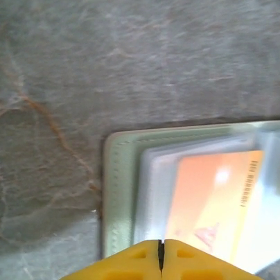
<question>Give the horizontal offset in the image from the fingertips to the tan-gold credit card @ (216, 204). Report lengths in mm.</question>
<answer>From here, 26 mm to the right.</answer>
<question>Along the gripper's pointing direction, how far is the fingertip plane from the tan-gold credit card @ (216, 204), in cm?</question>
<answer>Something like 3.7 cm.</answer>
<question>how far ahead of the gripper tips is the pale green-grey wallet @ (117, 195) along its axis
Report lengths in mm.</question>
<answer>17 mm forward.</answer>
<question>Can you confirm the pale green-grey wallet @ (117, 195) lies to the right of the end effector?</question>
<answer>Nope.</answer>
